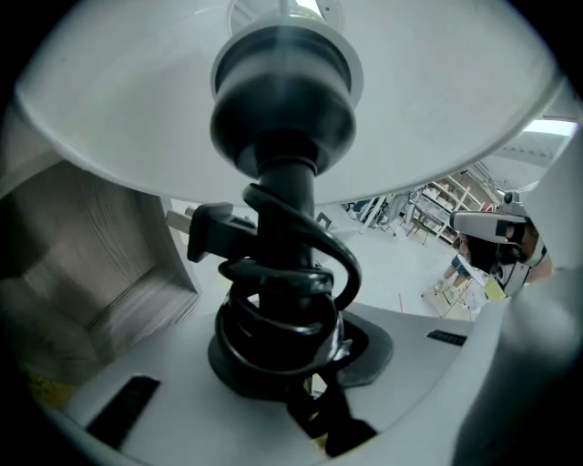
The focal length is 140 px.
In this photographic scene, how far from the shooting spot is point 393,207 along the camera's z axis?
2.23 m

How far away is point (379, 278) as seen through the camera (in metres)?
1.48

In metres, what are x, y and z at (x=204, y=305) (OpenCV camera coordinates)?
(-0.178, 0.151, 0.230)

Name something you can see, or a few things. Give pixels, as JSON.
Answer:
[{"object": "black stem", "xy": [287, 190]}, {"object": "shade", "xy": [138, 101]}]

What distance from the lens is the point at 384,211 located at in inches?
92.91

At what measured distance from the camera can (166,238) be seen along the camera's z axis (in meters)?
0.16

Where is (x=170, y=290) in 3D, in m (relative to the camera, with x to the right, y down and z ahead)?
(-0.261, 0.129, 0.223)

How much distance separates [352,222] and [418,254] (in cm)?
153.2

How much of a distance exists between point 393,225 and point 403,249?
778mm

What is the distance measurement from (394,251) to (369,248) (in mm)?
585

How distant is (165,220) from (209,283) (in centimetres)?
18.9

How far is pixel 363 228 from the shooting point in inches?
85.49

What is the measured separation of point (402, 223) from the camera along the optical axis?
2.88m

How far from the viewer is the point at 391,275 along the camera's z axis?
156.2 cm

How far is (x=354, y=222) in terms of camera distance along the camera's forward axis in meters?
2.47
